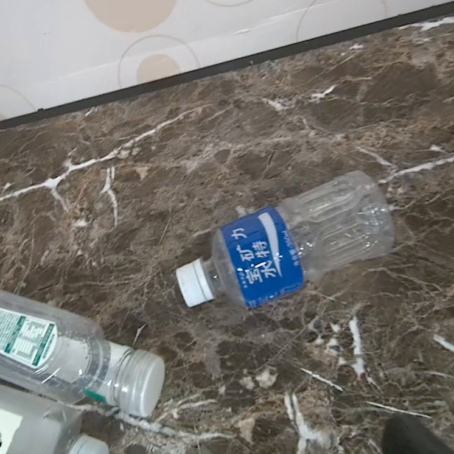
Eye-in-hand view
Right or left: which way would the blue-labelled bottle at (x=330, y=226) need to move to be horizontally centred in the frame? -> left
Please say whether the blue-labelled bottle at (x=330, y=226) appears left or right of the white-capped bottle at (x=22, y=340) in the photo. -> right
Please state whether the white-capped bottle at (x=22, y=340) is down or up from the blue-labelled bottle at (x=330, y=226) in the image frame. -> down
